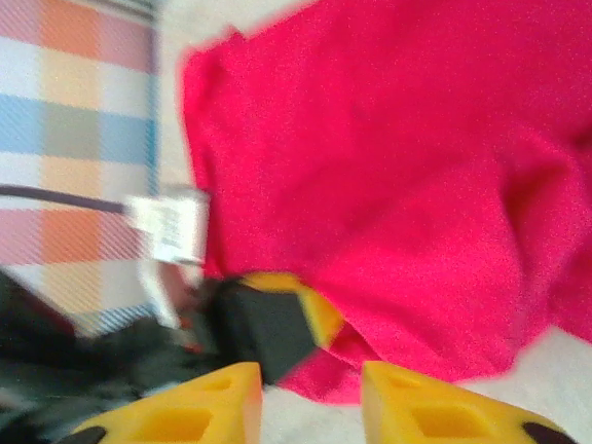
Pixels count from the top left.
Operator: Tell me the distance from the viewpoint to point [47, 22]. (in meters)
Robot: 0.662 m.
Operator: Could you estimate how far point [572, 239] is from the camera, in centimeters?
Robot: 18.5 cm.
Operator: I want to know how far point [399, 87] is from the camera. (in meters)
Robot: 0.319 m.
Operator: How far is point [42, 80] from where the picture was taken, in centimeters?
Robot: 65.3 cm.
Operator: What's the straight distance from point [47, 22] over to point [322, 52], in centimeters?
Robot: 54.0 cm.
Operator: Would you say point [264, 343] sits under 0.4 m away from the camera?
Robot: Yes.
